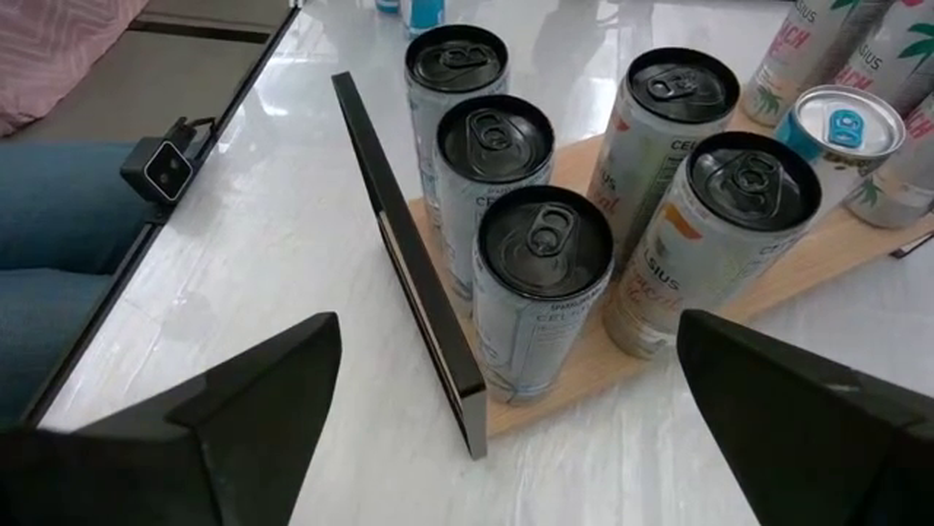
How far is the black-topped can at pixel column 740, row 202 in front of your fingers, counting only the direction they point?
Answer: 10.0 cm
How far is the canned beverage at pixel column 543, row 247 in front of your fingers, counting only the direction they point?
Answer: 8.3 cm
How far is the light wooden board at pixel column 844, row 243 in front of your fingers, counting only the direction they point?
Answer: 24.9 cm
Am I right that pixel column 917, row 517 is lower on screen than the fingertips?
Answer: yes
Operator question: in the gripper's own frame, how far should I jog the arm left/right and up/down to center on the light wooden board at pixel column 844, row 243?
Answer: right: 28.0 cm, down: 5.6 cm
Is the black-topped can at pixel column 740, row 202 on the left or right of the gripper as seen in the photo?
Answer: right
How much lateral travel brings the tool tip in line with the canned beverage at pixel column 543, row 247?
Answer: right: 2.0 cm
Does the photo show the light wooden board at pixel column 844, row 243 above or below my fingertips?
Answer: above
